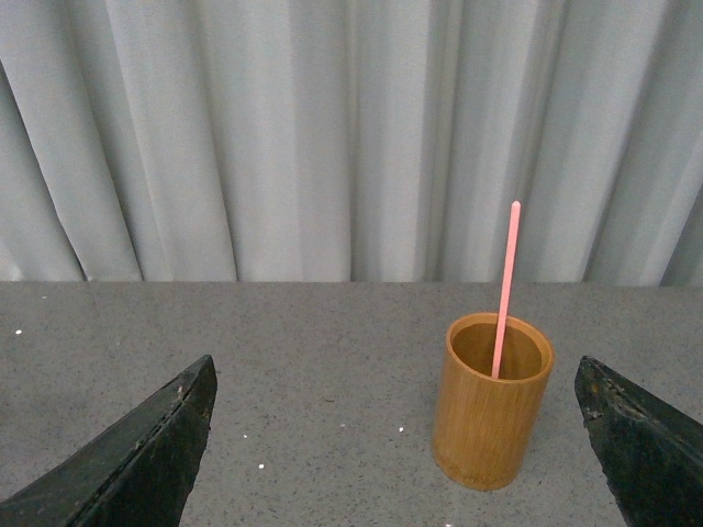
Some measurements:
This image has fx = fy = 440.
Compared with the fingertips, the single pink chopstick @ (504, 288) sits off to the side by 11.8cm to the right.
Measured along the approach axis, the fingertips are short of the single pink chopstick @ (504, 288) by 23.0cm.
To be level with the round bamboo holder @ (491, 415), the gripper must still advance 15.0cm.
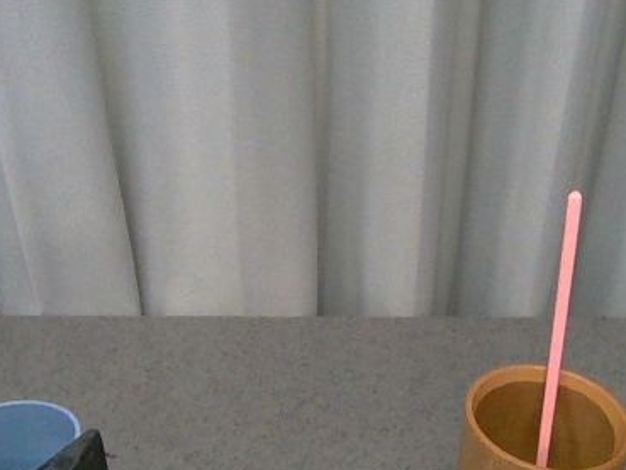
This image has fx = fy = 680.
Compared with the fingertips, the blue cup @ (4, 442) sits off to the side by 18.3cm to the left.
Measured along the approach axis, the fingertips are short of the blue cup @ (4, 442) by 20.7cm.
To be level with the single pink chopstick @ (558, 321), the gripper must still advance 22.6cm.
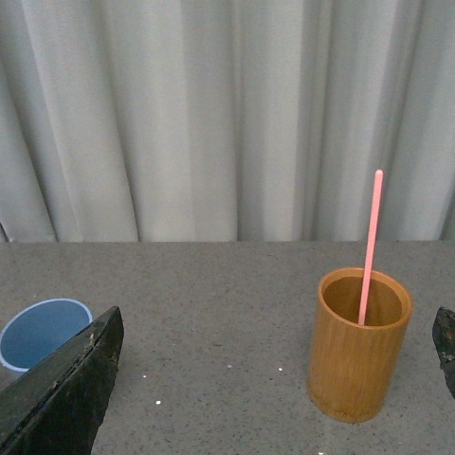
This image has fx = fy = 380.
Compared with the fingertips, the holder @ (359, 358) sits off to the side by 9.3cm to the right.
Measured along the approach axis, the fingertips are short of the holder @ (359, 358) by 14.7cm.
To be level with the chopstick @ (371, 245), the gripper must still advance 22.5cm.
